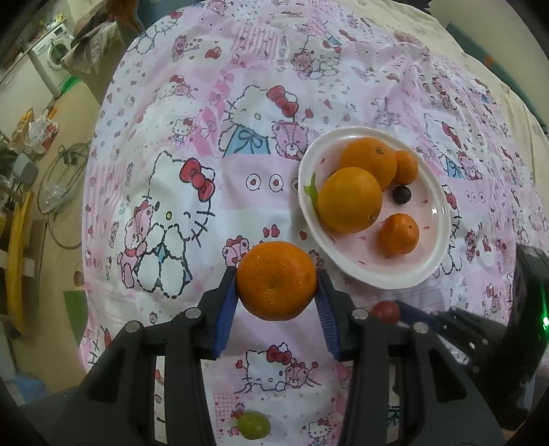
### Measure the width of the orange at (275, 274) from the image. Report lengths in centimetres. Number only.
4.1

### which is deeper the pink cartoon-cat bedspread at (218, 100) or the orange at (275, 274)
pink cartoon-cat bedspread

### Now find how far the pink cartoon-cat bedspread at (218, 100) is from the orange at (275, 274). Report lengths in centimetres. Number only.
24.0

